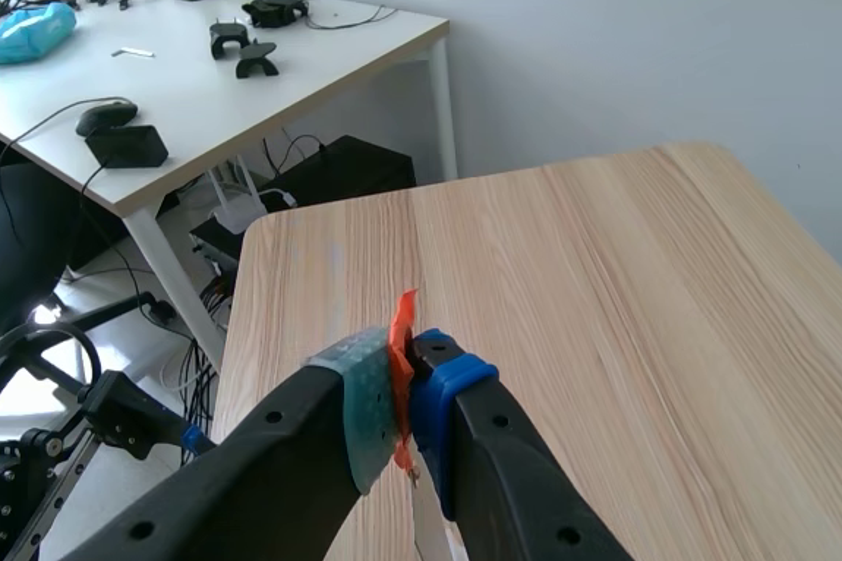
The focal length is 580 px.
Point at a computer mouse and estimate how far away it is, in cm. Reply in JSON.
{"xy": [119, 113], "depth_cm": 89.9}
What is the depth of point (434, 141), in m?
1.251
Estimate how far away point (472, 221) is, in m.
0.651
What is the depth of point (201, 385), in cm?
123.3
